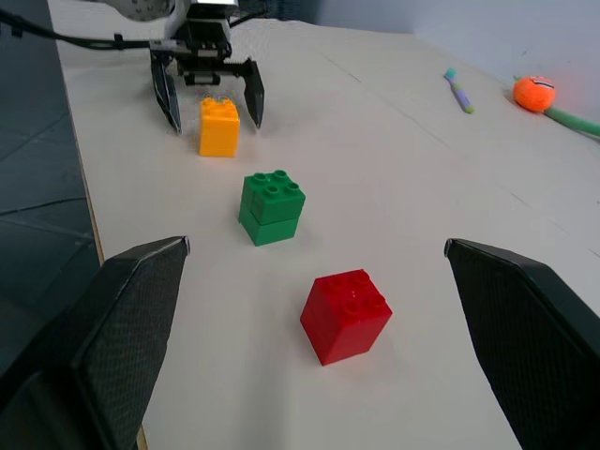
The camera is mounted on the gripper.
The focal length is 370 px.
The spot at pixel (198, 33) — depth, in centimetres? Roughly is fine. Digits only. 34
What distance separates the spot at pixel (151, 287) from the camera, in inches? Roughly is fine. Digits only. 3
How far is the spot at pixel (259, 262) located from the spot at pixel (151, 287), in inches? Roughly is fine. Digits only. 6
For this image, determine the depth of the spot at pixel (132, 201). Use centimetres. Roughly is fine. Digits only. 25
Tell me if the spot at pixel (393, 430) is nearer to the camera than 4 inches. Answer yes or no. No
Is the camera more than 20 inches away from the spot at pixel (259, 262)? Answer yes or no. No
